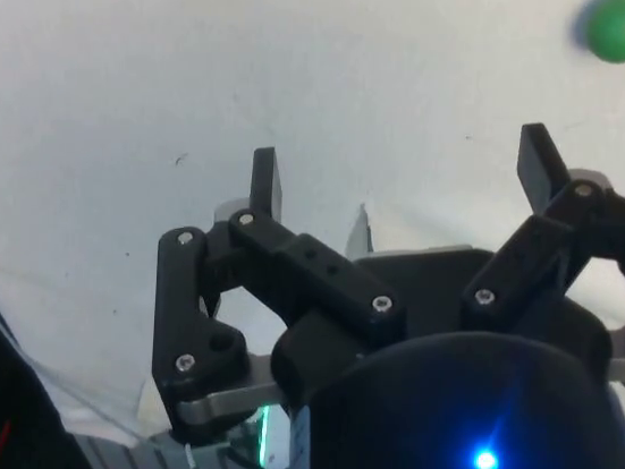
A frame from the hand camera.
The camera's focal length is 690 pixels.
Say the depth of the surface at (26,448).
1.090 m

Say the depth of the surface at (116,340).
0.739 m

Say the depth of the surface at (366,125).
0.527 m

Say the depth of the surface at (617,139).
0.520 m

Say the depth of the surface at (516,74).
0.489 m

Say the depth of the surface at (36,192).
0.598 m

